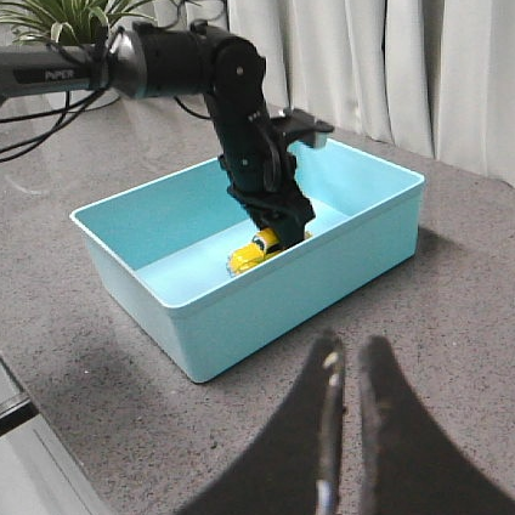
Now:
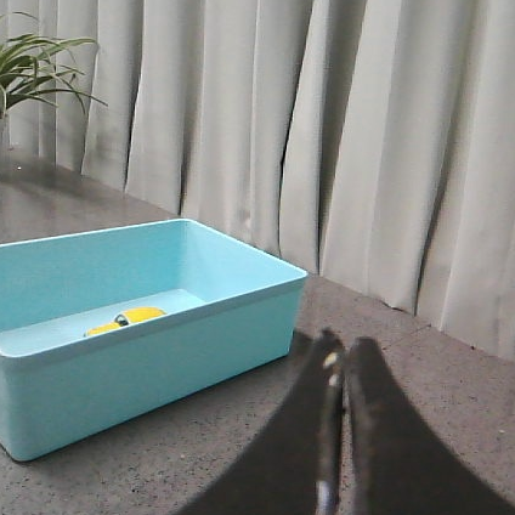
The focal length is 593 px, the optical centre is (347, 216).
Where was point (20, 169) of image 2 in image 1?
hidden
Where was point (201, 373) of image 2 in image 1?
[336, 287]
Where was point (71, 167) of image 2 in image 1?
hidden
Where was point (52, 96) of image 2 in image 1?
[149, 7]
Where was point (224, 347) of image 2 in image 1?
[354, 261]
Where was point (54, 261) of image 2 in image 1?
[188, 191]
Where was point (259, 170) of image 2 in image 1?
[361, 58]
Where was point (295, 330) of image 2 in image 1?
[419, 227]
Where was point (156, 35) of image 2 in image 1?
out of view
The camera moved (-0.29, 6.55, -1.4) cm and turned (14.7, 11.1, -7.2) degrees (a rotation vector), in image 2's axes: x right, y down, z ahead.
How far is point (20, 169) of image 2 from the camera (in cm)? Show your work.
In image 1: hidden, so can't triangulate
Estimated depth ≈ 132.5 cm
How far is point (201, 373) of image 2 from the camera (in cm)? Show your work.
In image 1: (336, 287)
Lens distortion: small
Without the rotation = (336, 287) rotated by (-14.7, -11.1, 7.2) degrees = (194, 444)
Parallax in y = 444 - 373 = 71 px
Pixels from centre = 444 - 216 = 228 px
Depth = (focal length * move down - pixels from centre * move ahead) / parallax = (593 * 6.55 - 228 * (-1.4)) / 71 = (3884.15 - (-319.2)) / 71 = 4203.35 / 71 = 59.2 cm
